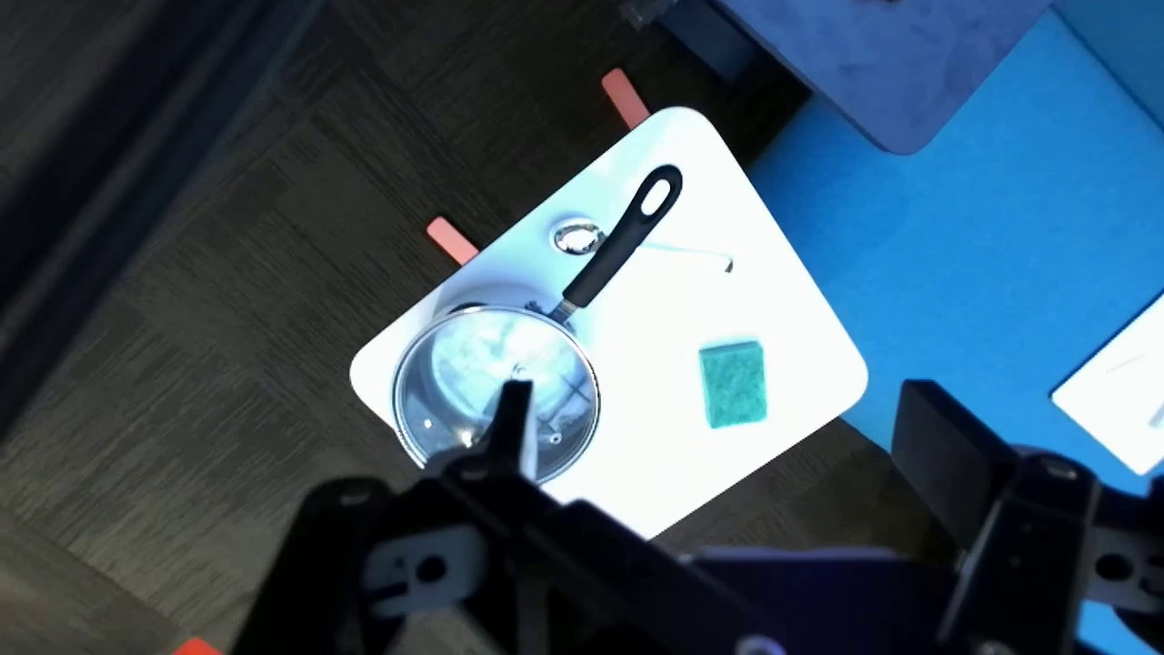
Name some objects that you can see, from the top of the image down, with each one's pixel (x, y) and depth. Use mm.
1. silver spoon: [578, 236]; 588 mm
2. green sponge: [734, 382]; 659 mm
3. saucepan with black handle: [446, 384]; 593 mm

